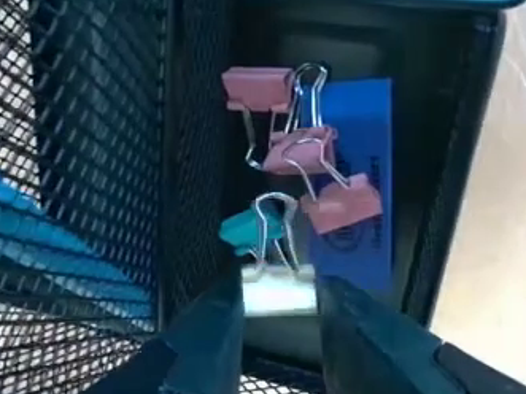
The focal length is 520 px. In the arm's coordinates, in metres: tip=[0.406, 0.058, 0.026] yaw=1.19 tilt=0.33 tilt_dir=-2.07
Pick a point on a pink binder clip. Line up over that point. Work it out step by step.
Pink binder clip: pixel (347, 204)
Spot straight below the gripper: (294, 255)
Error right in the picture ≈ 0.013 m
Error up in the picture ≈ 0.017 m
Picture right, in the arm's axes = (cos(yaw), sin(yaw)) = (cos(1.19), sin(1.19)) = (0.372, 0.928)
Picture up, in the arm's axes = (-sin(yaw), cos(yaw)) = (-0.928, 0.372)
Move = error right × picture right + error up × picture up = 0.013 × (0.372, 0.928) + 0.017 × (-0.928, 0.372) = (-0.011, 0.018) m
Target = tip + move = (0.406, 0.058) + (-0.011, 0.018) = (0.395, 0.076) m
Length of the move = √((-0.011)² + 0.018²) = 0.021 m
Lined up to begin with (within 0.02 m)? 0.021 ≥ 0.02, so no
